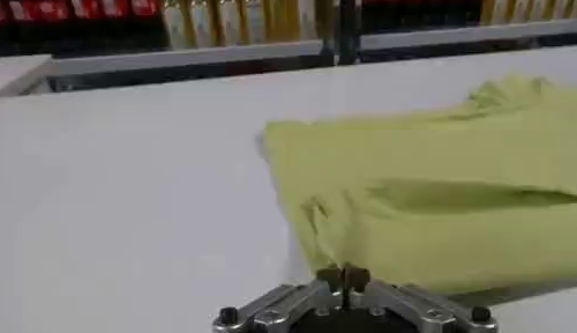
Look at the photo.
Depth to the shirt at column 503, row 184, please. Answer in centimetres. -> Approx. 30 centimetres
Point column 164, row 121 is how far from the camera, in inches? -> Approx. 19 inches
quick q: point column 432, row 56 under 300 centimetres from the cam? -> Yes
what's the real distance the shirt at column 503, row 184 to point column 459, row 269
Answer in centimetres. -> Approx. 11 centimetres
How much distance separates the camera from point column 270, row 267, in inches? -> Approx. 10 inches
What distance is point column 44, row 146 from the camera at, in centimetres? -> Approx. 45 centimetres
